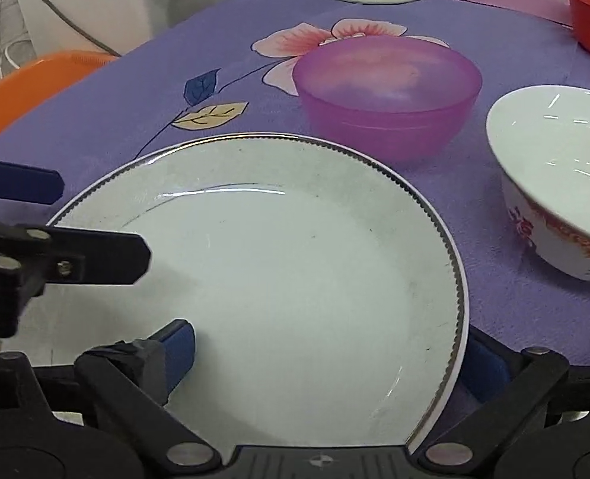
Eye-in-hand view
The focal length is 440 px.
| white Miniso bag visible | false |
| purple bowl in view | true |
